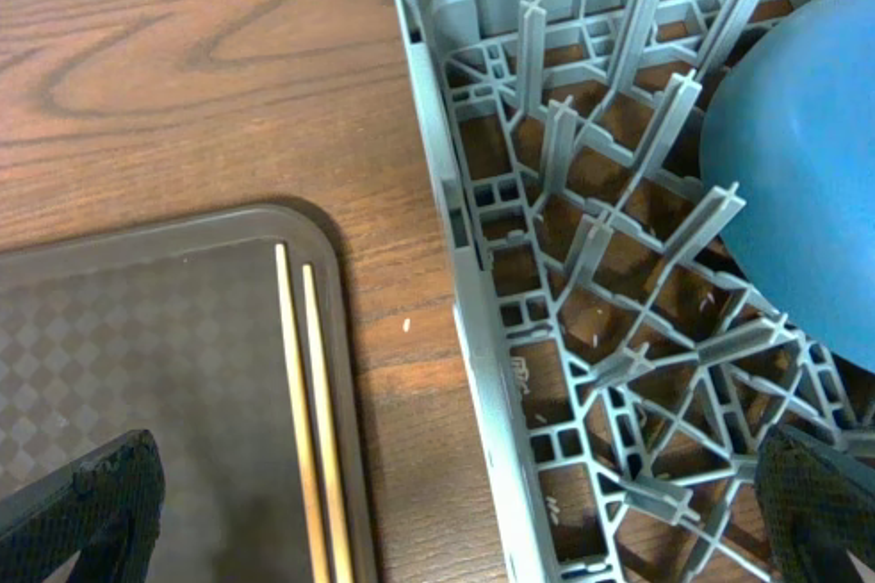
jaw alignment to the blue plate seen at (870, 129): right: 6.1 inches, up: 1.1 inches
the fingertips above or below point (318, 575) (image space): above
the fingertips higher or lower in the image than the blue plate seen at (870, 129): lower
